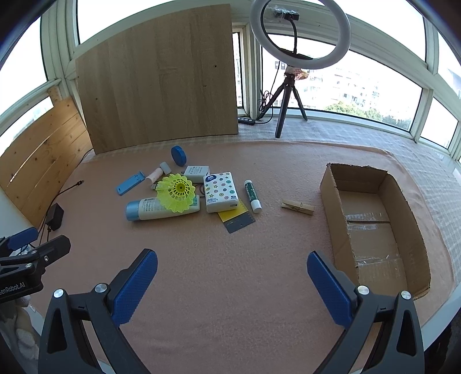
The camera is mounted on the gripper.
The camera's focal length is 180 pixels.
Relative to the camera, the box at (x=221, y=196) sits at a depth of 30 centimetres.
To fit around the box at (x=221, y=196), the fingers should spread 5 centimetres.
The actual distance between the tripod at (x=287, y=86) and the box at (x=221, y=196) is close to 38 centimetres.
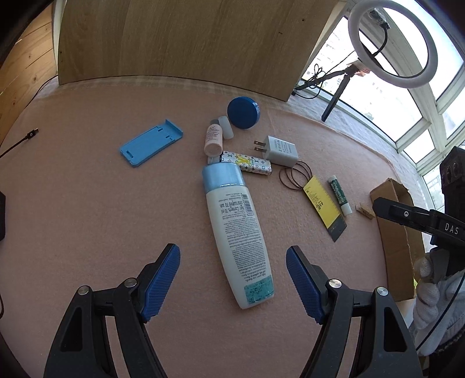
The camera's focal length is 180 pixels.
Relative to the camera, the wooden board at (x=257, y=46) sits at a depth of 25 centimetres.
To fit around the white lotion bottle at (x=238, y=234), the fingers should spread 4 centimetres.
The actual distance between the wooden board at (x=257, y=46) and the blue cap at (x=218, y=175) is close to 29 centimetres.
